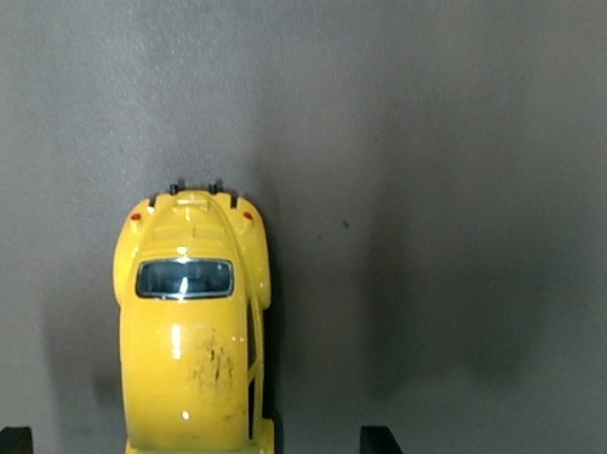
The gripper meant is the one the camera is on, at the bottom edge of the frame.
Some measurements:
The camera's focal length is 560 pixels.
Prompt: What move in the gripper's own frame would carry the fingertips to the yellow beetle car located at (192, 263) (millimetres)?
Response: Left: 1 mm, up: 53 mm, back: 9 mm.

